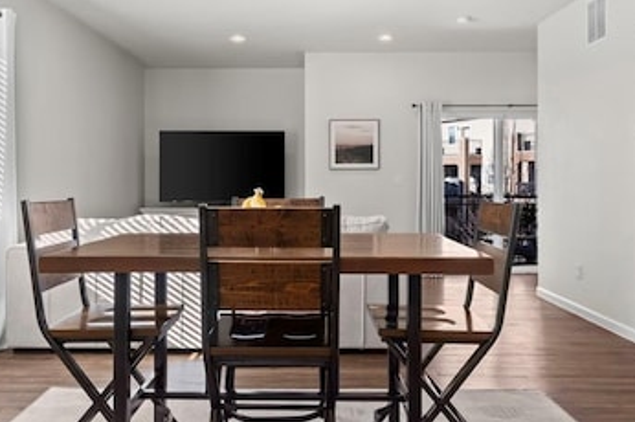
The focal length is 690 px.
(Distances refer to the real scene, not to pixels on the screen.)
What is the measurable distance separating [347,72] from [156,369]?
19.0 ft

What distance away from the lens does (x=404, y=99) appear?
8113mm

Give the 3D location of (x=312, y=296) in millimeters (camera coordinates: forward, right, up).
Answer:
(2066, -17, -251)

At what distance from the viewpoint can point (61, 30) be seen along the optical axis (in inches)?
229

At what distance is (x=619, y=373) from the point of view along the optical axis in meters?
4.09

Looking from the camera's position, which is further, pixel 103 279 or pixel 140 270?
pixel 103 279

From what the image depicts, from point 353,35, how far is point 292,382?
4368 millimetres

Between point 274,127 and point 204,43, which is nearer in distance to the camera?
point 204,43

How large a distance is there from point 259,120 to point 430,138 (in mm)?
2257

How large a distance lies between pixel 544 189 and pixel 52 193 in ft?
14.6

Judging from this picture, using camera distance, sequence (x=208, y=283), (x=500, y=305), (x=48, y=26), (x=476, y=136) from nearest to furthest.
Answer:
(x=208, y=283)
(x=500, y=305)
(x=48, y=26)
(x=476, y=136)

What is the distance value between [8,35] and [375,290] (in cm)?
296

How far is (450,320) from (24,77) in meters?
3.85

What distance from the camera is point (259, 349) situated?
2.16 meters

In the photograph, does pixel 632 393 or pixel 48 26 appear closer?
pixel 632 393

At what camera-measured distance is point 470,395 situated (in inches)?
141

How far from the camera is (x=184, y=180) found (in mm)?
8584

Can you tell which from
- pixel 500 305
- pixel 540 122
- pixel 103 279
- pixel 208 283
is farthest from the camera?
pixel 540 122

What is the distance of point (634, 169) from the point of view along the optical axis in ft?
16.2

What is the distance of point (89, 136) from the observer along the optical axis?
660 cm

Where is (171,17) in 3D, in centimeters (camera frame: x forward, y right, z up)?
(608, -132, 175)

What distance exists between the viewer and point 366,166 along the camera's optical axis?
26.6 feet

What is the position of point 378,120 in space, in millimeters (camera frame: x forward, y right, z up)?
(8093, 704, 1064)
